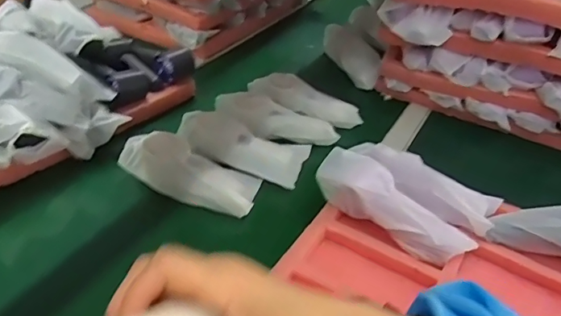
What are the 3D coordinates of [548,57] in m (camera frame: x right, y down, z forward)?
(0.410, -0.154, 0.731)

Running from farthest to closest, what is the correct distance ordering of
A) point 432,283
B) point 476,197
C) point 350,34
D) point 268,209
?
point 350,34, point 268,209, point 476,197, point 432,283

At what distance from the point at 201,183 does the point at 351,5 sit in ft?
2.91

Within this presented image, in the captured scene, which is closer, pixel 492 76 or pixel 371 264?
pixel 371 264

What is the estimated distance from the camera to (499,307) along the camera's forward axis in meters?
0.37

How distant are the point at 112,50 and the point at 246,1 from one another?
31.9cm

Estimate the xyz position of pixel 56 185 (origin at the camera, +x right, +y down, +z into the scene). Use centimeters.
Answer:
(-32.8, 4.0, 70.7)

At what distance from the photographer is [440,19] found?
0.79 metres

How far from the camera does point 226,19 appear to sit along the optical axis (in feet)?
3.25

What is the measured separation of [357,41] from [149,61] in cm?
42.7

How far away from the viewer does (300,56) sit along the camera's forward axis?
1079 mm

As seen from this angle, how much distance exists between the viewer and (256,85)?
821 millimetres

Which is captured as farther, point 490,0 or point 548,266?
point 490,0

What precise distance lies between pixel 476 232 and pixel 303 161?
9.88 inches

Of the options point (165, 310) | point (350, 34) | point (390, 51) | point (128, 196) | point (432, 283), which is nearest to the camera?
point (165, 310)

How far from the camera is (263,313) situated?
25.9 centimetres

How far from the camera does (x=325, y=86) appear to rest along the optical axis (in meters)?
1.04

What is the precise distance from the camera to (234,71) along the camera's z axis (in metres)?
1.07

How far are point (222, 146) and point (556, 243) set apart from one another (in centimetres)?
44.6

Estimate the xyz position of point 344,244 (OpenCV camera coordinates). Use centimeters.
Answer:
(7.8, 10.5, 58.5)

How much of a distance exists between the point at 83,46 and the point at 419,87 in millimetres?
587

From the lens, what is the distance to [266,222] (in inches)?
27.06

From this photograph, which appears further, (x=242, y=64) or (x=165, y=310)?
(x=242, y=64)
